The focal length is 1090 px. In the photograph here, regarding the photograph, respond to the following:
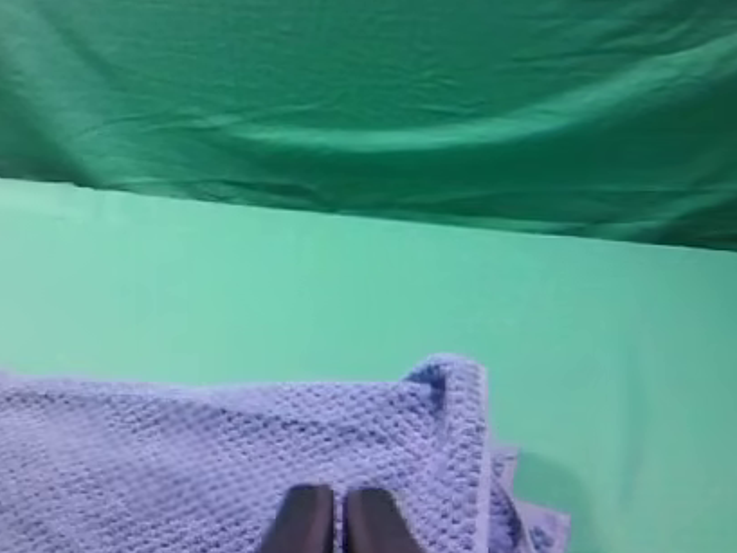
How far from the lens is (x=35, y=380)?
2.246 feet

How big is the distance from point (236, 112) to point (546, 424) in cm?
53.2

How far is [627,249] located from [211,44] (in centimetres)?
43.7

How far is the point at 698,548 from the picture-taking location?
1.838 feet

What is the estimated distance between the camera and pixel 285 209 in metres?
1.013

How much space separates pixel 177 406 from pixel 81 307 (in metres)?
0.263

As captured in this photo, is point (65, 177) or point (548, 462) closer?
point (548, 462)

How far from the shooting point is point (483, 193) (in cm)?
98.3

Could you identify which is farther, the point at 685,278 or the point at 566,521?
the point at 685,278

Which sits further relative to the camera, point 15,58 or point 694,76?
point 15,58

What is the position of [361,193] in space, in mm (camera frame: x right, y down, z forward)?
(-7, -78, 1042)

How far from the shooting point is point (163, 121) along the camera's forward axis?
3.620 feet

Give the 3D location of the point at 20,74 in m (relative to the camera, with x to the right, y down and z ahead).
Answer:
(-0.365, -0.211, 1.154)

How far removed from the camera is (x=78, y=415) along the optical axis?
638 millimetres

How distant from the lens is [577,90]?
2.994ft

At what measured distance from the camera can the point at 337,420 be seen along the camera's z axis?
596 mm

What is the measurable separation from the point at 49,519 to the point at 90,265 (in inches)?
16.03

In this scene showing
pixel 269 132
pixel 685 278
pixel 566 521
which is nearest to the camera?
pixel 566 521

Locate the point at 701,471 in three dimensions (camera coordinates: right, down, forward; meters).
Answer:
(0.184, 0.108, 0.614)

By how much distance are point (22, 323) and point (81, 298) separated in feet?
0.174

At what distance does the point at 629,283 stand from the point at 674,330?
6.9cm

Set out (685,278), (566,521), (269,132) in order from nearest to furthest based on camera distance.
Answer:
(566,521) < (685,278) < (269,132)

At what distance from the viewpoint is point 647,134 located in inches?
35.33
